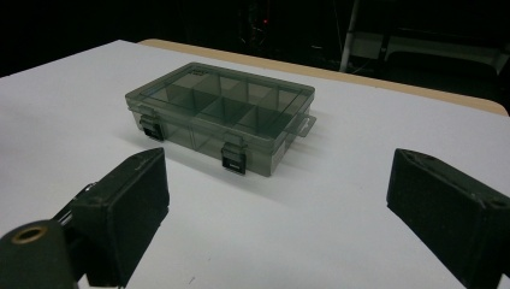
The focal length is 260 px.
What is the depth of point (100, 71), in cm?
49.0
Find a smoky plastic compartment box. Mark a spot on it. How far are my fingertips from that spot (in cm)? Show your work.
Where the fingertips would meet: at (275, 159), depth ≈ 11.2 cm
Smoky plastic compartment box: at (229, 112), depth ≈ 33.4 cm
Ahead = object depth − fingertip depth = 33.4 − 11.2 = 22.2 cm
Right of the fingertips ≈ -4.1 cm
Down from the fingertips ≈ -4.7 cm
Total distance = √(ahead² + right² + down²) = √(22.2² + (-4.1)² + (-4.7)²) = 23.1 cm
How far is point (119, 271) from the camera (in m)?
0.062
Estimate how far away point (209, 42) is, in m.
1.898
